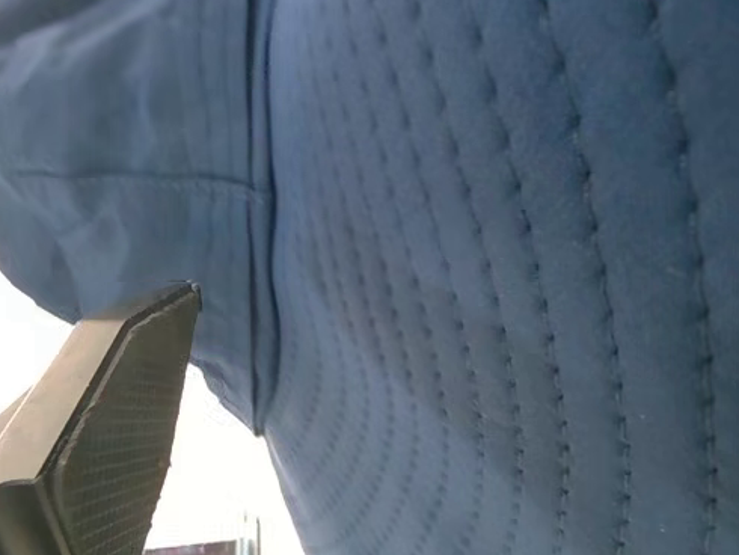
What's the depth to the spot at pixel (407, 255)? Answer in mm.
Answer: 97mm
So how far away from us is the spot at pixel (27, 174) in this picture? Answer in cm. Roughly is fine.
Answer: 16cm
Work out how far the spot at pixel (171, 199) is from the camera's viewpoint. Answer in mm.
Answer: 154mm
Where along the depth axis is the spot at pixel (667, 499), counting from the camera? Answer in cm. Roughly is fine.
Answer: 7cm
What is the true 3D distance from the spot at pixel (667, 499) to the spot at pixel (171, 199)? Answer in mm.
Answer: 129mm
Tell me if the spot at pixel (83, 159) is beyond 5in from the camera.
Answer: Yes
